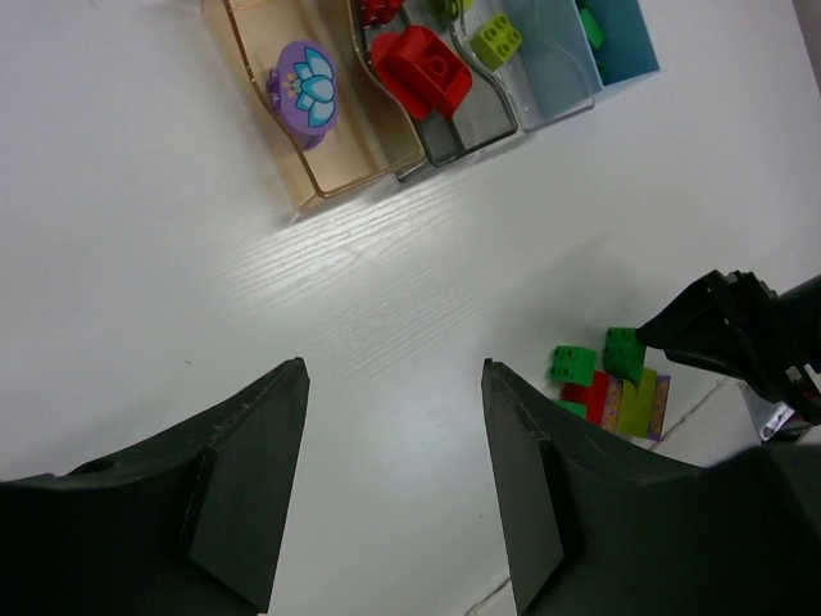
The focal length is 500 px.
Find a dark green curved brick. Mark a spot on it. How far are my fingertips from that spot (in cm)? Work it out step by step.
Where the fingertips would meet: at (392, 371), depth ~ 14.9 cm
Dark green curved brick: at (574, 362), depth ~ 42.7 cm
Forward = object depth - fingertip depth = 42.7 - 14.9 = 27.8 cm
Right of the fingertips ~ 14.2 cm
Down from the fingertips ~ 2.8 cm
Straight-line distance = sqrt(forward**2 + right**2 + down**2) = sqrt(27.8**2 + 14.2**2 + 2.8**2) = 31.3 cm
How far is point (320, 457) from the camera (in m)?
0.359
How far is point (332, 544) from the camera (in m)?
0.361
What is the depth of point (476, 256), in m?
0.420
